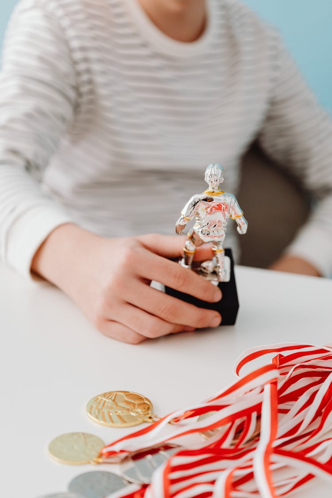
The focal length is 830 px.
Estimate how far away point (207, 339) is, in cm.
74.6
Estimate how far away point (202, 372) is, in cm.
69.2
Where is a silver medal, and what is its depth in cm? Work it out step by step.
Position in the image: (145, 463)
Edge pixels: (123, 476), (177, 446)
Size in pixels = √((177 - 123)² + (476 - 446)²) = 62 px
True size ≈ 4.4 cm
Depth = focal length · true size / size in pixels = 830 · 4.4 / 62 = 58.9 cm
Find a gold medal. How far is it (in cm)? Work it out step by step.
Position in the image: (120, 409)
Edge pixels: (86, 408), (152, 410)
Size in pixels = √((152 - 86)² + (410 - 408)²) = 66 px
True size ≈ 5.0 cm
Depth = focal length · true size / size in pixels = 830 · 5.0 / 66 = 62.9 cm
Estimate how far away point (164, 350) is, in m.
0.726
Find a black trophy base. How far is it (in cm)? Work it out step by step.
Position in the image: (221, 306)
Edge pixels: (166, 293), (237, 298)
Size in pixels = √((237 - 166)² + (298 - 293)²) = 71 px
True size ≈ 6.4 cm
Depth = focal length · true size / size in pixels = 830 · 6.4 / 71 = 74.8 cm
